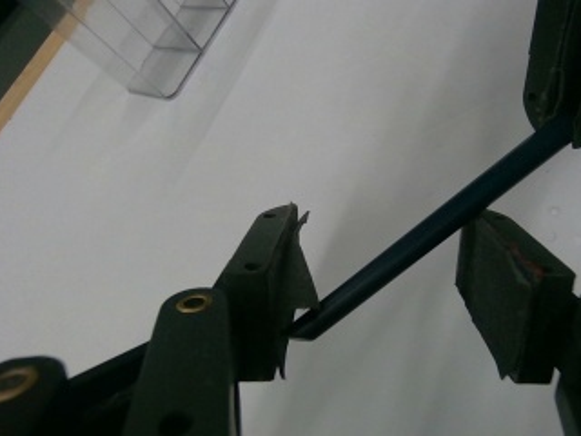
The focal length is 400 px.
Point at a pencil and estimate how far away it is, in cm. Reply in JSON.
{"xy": [429, 231], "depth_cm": 9.6}
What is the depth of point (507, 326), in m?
0.078
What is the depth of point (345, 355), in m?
0.180
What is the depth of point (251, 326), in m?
0.078
